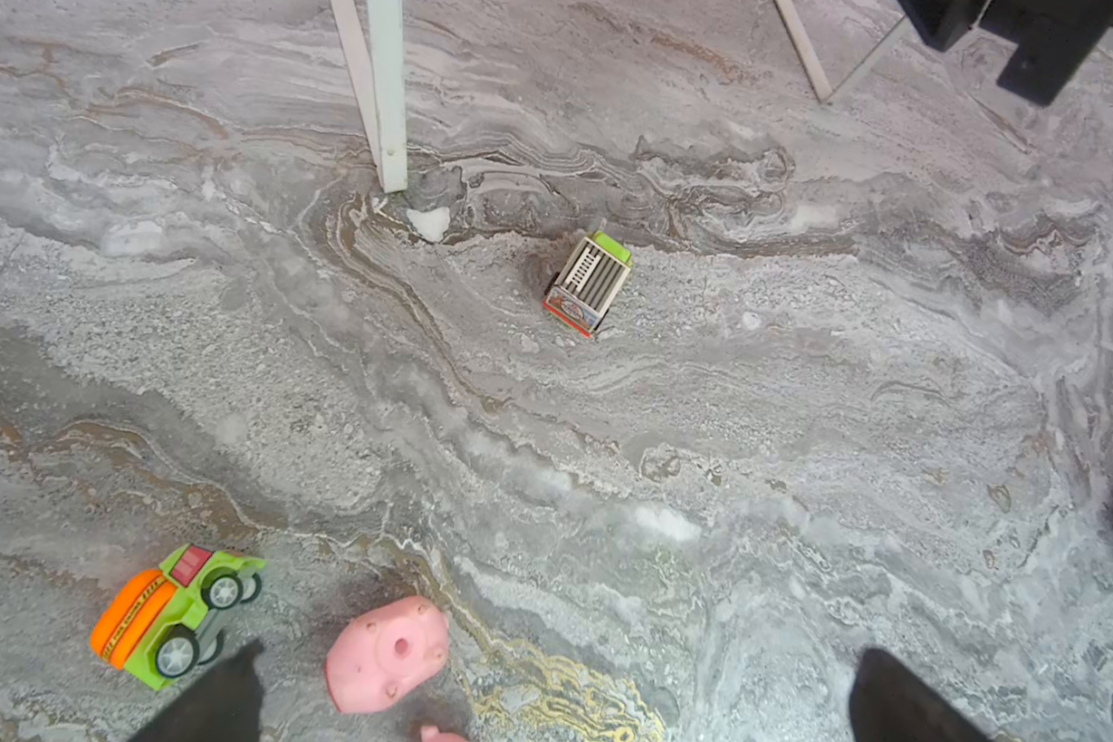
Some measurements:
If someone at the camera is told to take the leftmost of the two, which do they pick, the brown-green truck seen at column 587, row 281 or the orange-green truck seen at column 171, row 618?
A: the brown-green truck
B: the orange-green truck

B

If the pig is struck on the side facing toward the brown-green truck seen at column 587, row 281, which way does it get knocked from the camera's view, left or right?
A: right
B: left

B

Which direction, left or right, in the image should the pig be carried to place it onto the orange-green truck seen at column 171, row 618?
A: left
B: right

A

